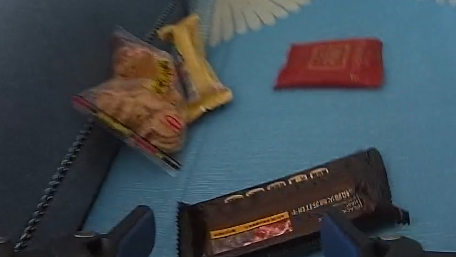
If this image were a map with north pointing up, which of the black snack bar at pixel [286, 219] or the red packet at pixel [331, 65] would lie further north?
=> The red packet.
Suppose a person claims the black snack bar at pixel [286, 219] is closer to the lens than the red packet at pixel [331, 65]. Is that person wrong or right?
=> Right.
